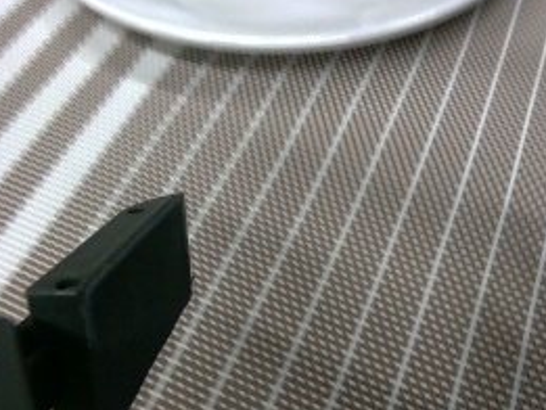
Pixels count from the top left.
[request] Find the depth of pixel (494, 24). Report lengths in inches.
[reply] Roughly 5.8 in.
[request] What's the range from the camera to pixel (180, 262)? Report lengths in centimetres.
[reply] The depth is 9.1 cm.
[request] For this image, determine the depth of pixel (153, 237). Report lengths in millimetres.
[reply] Roughly 82 mm from the viewpoint.
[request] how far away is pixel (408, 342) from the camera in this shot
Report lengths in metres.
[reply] Roughly 0.107 m.
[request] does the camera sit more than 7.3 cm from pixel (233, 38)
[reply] Yes.
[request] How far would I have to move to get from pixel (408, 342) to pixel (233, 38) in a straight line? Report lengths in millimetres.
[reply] Roughly 96 mm in a straight line.
